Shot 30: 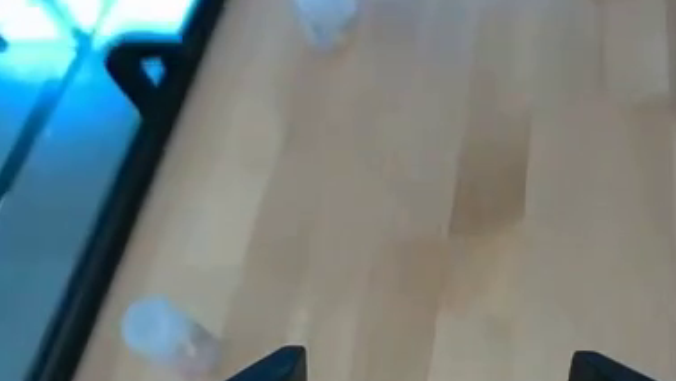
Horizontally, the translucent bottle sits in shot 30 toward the left.
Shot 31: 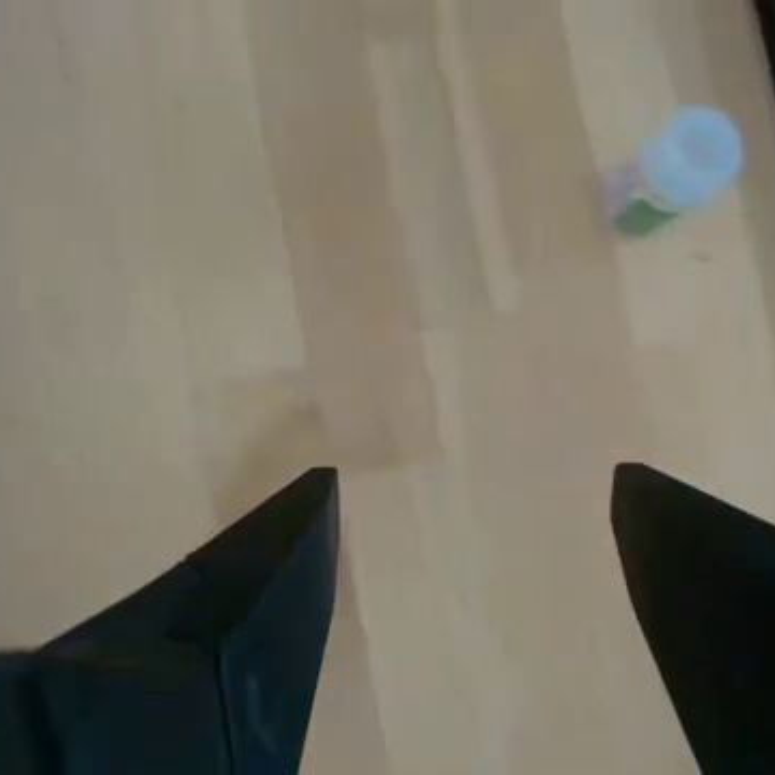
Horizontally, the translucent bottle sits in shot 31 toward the right.
